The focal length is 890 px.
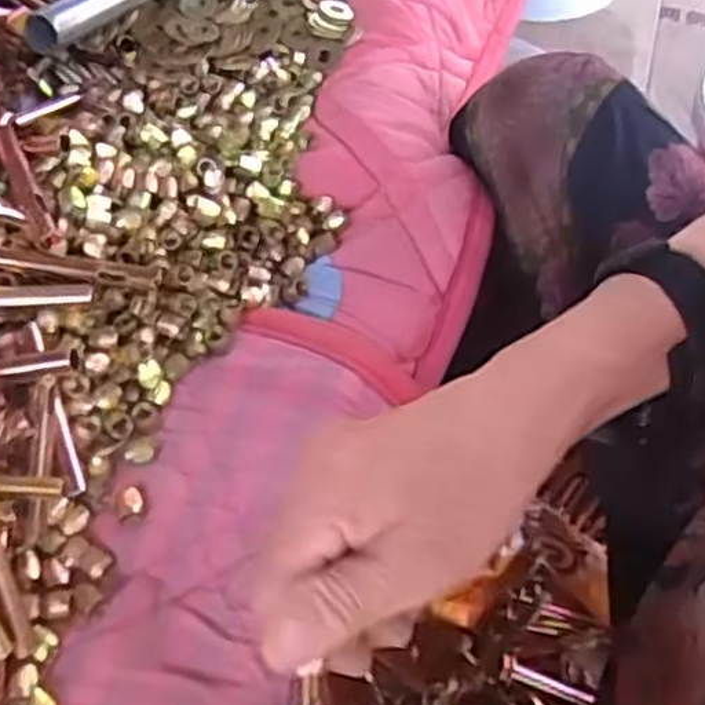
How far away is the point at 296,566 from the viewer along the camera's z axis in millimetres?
302

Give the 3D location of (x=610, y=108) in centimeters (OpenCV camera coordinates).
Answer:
(14.5, -13.8, 48.6)

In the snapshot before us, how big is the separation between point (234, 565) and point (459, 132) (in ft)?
0.955

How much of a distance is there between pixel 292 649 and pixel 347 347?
0.211 meters

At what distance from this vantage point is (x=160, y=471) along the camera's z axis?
434mm

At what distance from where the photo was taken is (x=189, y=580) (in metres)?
0.407

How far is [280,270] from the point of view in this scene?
19.56 inches

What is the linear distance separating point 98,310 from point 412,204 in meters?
0.183

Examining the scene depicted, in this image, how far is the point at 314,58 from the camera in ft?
1.880

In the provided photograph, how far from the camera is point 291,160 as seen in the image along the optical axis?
0.516 m

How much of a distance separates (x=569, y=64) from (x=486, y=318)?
0.174m

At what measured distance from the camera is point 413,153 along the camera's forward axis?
51.8 centimetres

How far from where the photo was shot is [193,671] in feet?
1.265

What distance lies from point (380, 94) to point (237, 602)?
0.304 m

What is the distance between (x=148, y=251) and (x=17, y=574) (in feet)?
0.536

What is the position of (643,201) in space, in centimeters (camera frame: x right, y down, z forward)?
(16.1, -8.4, 48.4)

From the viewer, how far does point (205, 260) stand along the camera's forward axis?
0.478 m

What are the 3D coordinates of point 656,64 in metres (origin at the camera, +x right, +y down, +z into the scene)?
(0.477, -0.453, 1.345)
